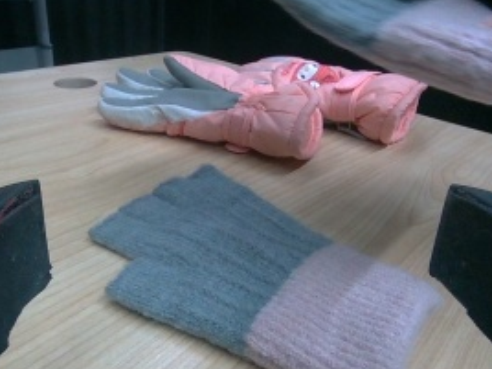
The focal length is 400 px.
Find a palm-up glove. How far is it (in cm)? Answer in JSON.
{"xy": [270, 122], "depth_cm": 29.2}
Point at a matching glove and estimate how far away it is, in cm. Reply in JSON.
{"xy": [232, 274], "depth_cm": 18.1}
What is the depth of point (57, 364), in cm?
14.8
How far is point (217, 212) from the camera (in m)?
0.226
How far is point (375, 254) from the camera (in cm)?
21.8
